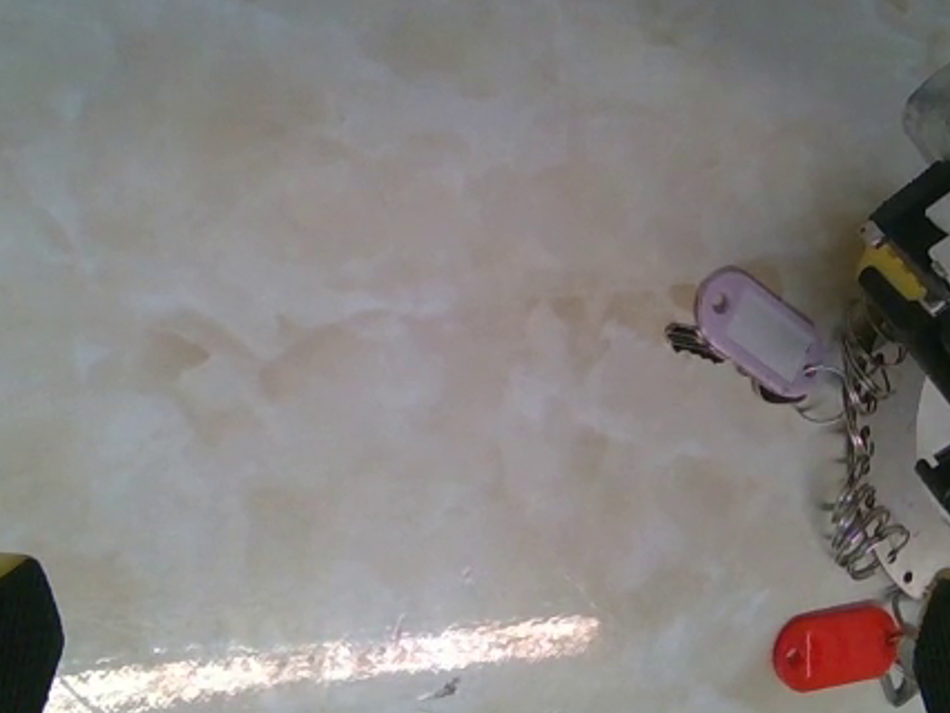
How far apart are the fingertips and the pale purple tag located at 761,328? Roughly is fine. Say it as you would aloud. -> one hundred seventy-nine millimetres
